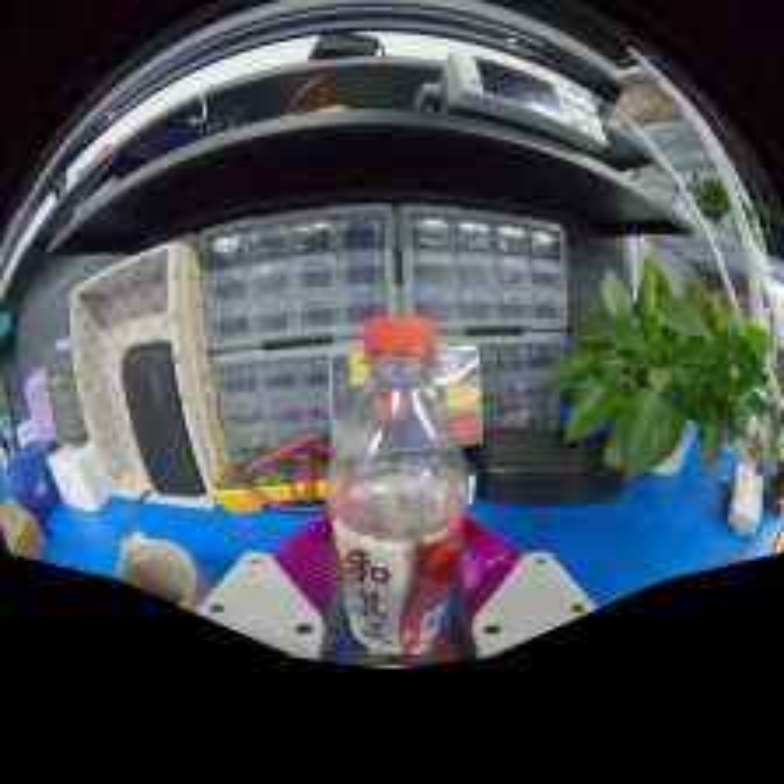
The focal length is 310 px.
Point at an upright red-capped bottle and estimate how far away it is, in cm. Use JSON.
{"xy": [397, 491], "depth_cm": 9.3}
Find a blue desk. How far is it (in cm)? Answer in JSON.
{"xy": [614, 533], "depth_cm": 25.3}
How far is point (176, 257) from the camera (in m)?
0.258
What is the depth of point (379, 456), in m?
0.098
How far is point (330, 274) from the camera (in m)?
0.376
